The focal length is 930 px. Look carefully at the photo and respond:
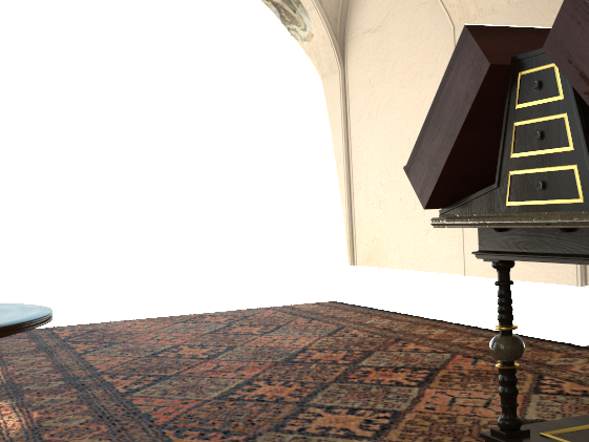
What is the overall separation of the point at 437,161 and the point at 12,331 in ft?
6.83

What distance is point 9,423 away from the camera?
19.1 feet

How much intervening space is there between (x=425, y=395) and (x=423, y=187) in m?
2.19

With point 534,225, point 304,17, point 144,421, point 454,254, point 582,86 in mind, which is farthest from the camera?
point 304,17

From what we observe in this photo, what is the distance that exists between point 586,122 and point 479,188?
949 mm

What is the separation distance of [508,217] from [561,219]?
34 centimetres

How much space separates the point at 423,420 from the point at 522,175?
6.86ft

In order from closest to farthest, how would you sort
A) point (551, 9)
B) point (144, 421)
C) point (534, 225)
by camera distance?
point (534, 225) < point (144, 421) < point (551, 9)

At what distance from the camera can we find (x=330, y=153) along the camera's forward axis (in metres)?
20.8

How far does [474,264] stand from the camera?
15.3 m

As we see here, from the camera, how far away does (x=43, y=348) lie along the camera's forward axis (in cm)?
928

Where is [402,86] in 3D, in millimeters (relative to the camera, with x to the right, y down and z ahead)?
(2054, -2542, 17621)

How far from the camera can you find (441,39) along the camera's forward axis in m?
16.2

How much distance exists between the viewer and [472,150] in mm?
3955

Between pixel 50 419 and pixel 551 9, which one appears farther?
pixel 551 9

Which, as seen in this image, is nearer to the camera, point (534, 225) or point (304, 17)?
point (534, 225)

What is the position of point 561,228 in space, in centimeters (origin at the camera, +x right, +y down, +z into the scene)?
(102, 3, 350)

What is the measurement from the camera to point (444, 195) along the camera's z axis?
13.5 ft

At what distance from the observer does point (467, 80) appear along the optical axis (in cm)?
376

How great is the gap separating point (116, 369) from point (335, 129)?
13.4 metres

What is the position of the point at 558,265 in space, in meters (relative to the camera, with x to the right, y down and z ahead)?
(3.80, 0.63, 13.19)

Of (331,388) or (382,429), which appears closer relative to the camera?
(382,429)

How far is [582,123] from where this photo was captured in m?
3.24
